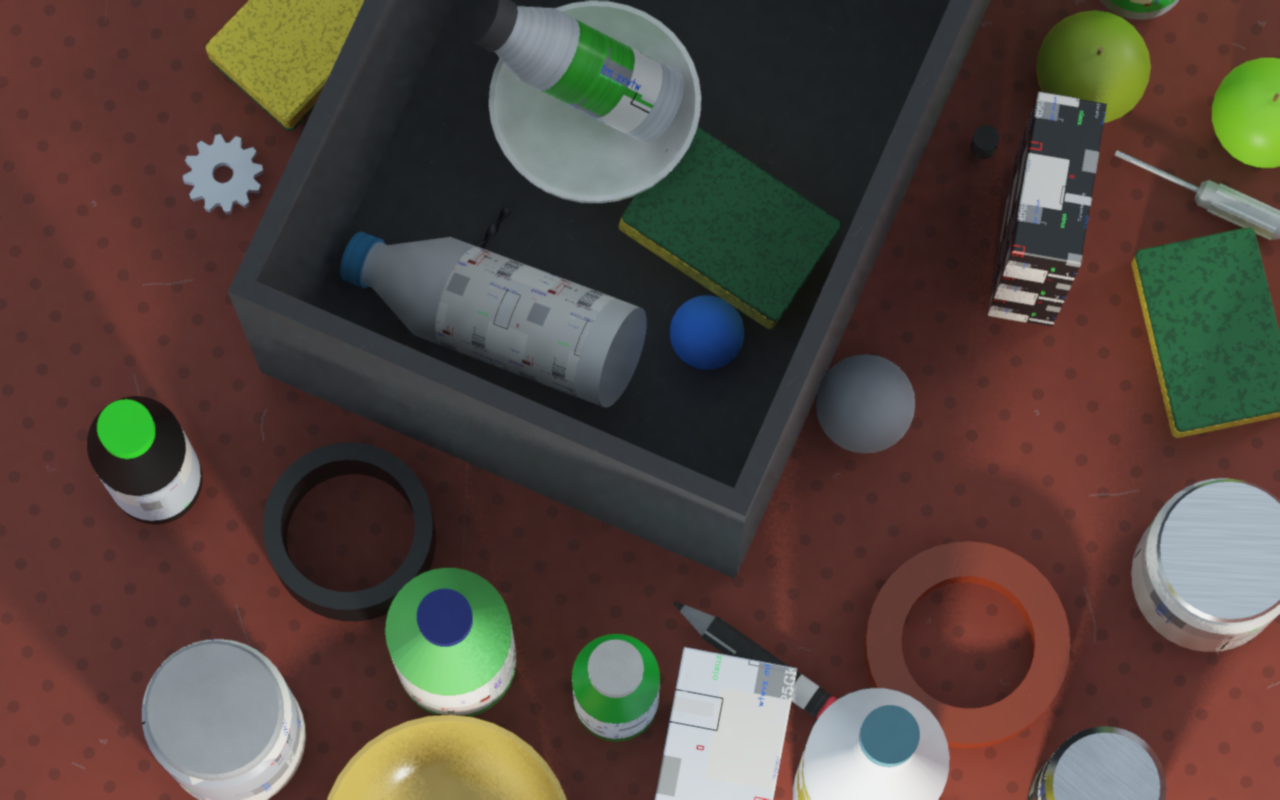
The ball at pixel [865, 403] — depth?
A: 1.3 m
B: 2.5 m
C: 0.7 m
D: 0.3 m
B
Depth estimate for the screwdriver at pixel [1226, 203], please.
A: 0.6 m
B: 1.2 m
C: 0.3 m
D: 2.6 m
D
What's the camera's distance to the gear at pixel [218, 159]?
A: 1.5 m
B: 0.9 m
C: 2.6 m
C
